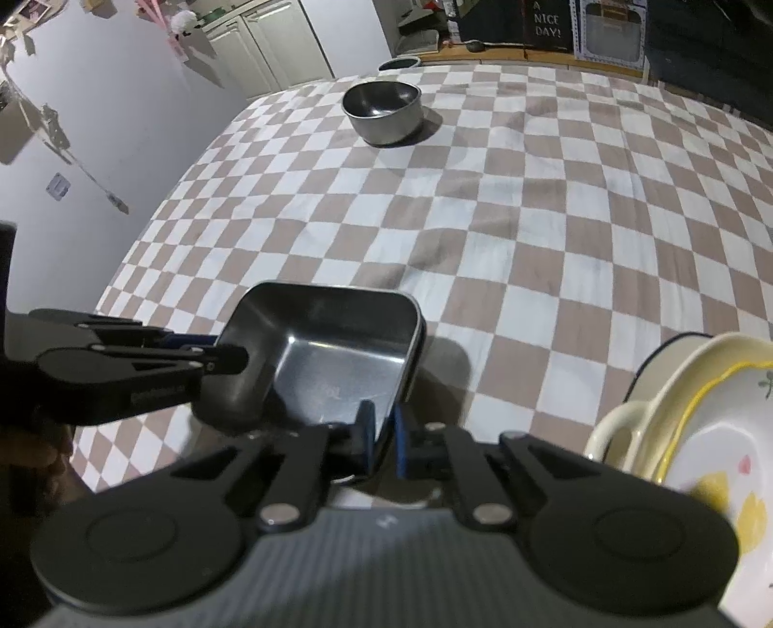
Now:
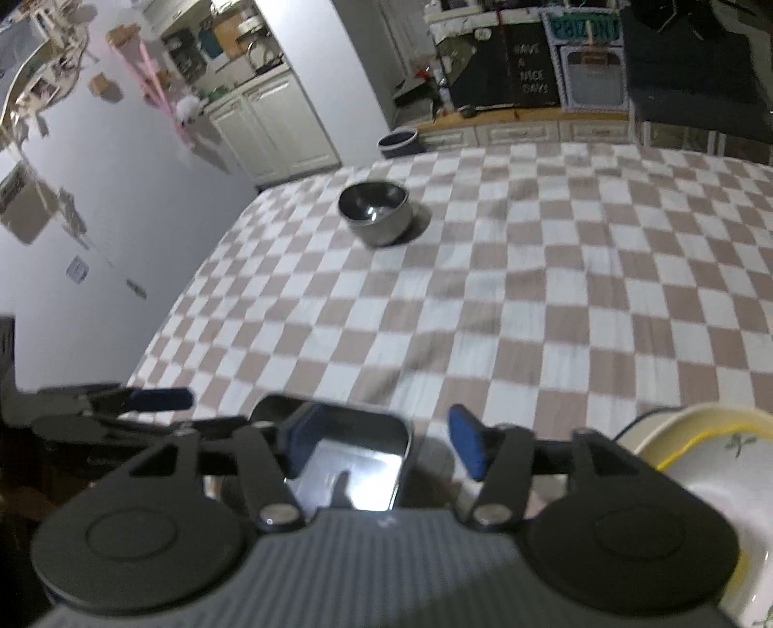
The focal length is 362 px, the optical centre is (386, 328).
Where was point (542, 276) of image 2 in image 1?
[563, 188]
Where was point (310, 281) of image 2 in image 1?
[306, 178]
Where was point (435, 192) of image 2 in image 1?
[446, 100]
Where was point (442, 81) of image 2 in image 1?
[452, 14]
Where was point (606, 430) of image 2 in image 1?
[630, 353]
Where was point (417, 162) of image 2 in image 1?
[428, 72]
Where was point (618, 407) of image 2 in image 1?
[642, 329]
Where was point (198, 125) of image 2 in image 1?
[193, 39]
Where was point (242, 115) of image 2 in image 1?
[239, 35]
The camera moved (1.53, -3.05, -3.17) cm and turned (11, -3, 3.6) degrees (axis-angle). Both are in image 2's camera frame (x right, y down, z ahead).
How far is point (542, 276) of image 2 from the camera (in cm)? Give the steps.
In image 1: (563, 188)
Lens distortion: too large to triangulate
Depth by eye ≈ 31.2 cm
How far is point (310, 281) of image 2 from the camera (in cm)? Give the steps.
In image 1: (306, 178)
Lens distortion: too large to triangulate
Depth by eye ≈ 42.9 cm
